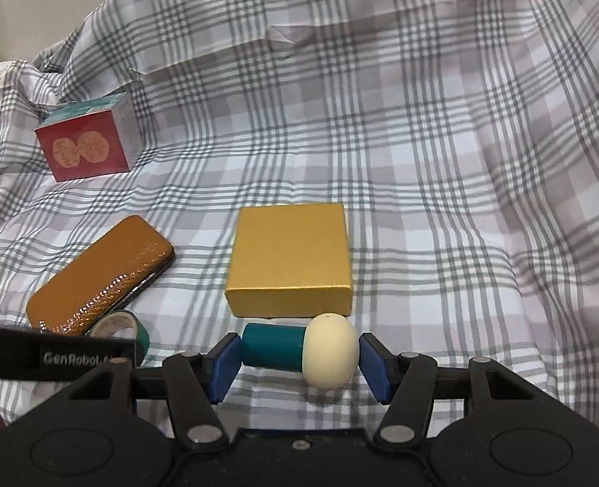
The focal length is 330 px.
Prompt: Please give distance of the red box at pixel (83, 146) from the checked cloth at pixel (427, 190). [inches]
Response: 16.5 in

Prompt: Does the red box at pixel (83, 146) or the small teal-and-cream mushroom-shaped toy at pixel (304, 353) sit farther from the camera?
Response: the red box

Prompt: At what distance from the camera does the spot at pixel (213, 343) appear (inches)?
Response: 8.5 in

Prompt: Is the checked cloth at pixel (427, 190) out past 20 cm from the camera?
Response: yes

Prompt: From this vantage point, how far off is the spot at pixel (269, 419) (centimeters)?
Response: 17.3 cm

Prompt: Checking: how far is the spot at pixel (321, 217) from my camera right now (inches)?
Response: 9.8 in

